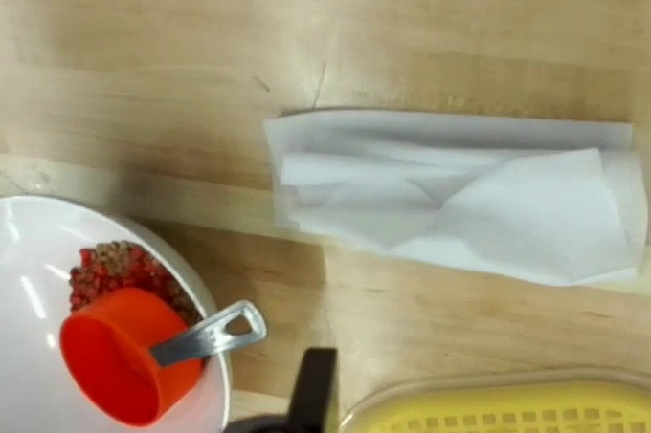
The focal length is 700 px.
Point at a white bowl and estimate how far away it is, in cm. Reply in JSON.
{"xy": [2, 313], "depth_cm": 40.2}
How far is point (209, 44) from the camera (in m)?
0.353
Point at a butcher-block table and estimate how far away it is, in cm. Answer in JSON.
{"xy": [517, 30], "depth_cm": 31.4}
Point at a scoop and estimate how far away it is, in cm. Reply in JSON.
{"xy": [116, 372], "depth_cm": 41.3}
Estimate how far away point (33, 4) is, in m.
0.368
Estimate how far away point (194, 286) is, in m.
0.336
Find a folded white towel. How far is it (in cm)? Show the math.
Position in the image: (459, 199)
Edges: (274, 186), (647, 207)
Apparent size = √((647 − 274)² + (207 − 186)²) = 374 px
True size ≈ 18.7 cm
Depth = focal length × true size / apparent size = 700 × 18.7 / 374 = 35.0 cm
